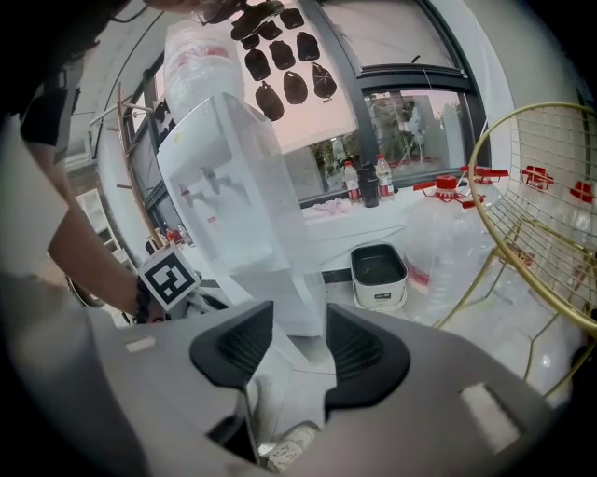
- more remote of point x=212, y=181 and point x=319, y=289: point x=319, y=289
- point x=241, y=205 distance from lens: 332 mm
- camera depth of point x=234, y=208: 340 mm
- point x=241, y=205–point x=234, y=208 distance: 24 mm
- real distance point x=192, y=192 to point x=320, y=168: 767 mm
